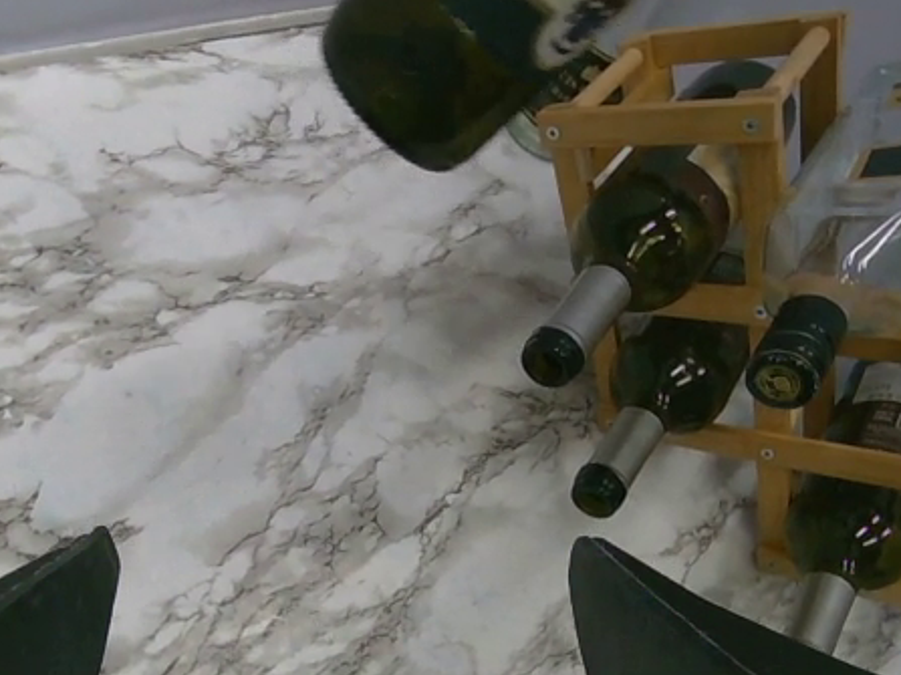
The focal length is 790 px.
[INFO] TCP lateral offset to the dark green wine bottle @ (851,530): right: 0.296 m
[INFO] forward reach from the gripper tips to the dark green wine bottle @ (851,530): 0.189 m
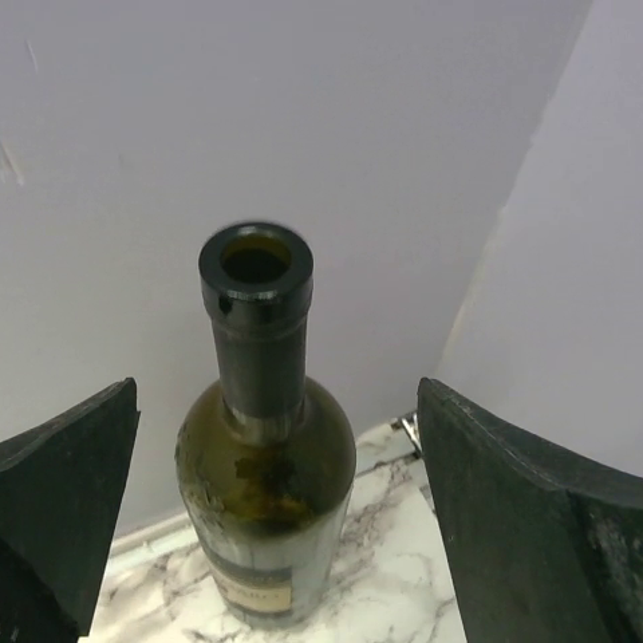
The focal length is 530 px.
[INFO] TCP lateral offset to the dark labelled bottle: left: 0.004 m
